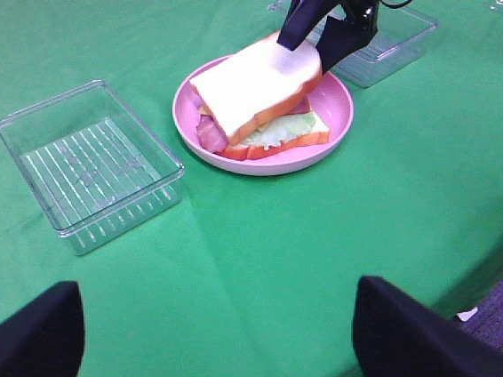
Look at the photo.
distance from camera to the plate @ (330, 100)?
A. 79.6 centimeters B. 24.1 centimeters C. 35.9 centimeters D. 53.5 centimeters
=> D
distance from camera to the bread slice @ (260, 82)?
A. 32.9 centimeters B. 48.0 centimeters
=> B
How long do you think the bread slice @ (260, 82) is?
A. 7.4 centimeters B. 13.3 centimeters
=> B
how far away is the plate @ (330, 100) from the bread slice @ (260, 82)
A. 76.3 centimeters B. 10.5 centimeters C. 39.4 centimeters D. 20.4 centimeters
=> B
